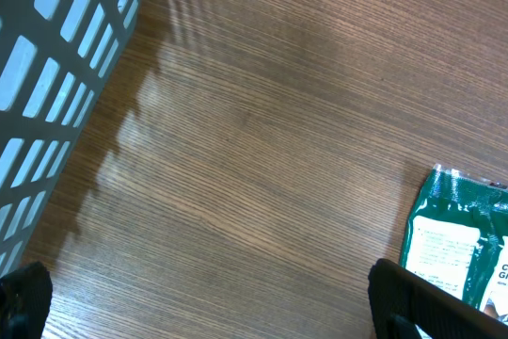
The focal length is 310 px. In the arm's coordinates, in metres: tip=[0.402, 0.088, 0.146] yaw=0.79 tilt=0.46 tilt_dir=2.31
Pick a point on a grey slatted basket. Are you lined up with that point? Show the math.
Grey slatted basket: pixel (12, 59)
Spot straight below the gripper: (204, 212)
Error right in the image ≈ -0.066 m
Error up in the image ≈ 0.071 m
Image right, in the arm's axes = (cos(yaw), sin(yaw)) = (cos(0.79), sin(0.79)) = (0.704, 0.710)
Image up, in the arm's axes = (-sin(yaw), cos(yaw)) = (-0.710, 0.704)
Move = error right × image right + error up × image up = -0.066 × (0.704, 0.710) + 0.071 × (-0.710, 0.704) = (-0.097, 0.003) m
New position = tip + move = (0.402, 0.088) + (-0.097, 0.003) = (0.305, 0.091) m
Length of the move = √((-0.097)² + 0.003²) = 0.097 m
Lined up (within 0.02 m)? 0.097 ≥ 0.02, so no
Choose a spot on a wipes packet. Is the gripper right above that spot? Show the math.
Wipes packet: pixel (457, 234)
Spot straight below the gripper: (204, 212)
Error right in the image ≈ 0.213 m
Error up in the image ≈ -0.017 m
Image right, in the arm's axes = (cos(yaw), sin(yaw)) = (cos(0.79), sin(0.79)) = (0.704, 0.710)
Image up, in the arm's axes = (-sin(yaw), cos(yaw)) = (-0.710, 0.704)
Move = error right × image right + error up × image up = 0.213 × (0.704, 0.710) + (-0.017) × (-0.710, 0.704) = (0.162, 0.139) m
New position = tip + move = (0.402, 0.088) + (0.162, 0.139) = (0.564, 0.227) m
Length of the move = √(0.162² + 0.139²) = 0.213 m
Lined up (within 0.02 m)? 0.213 ≥ 0.02, so no
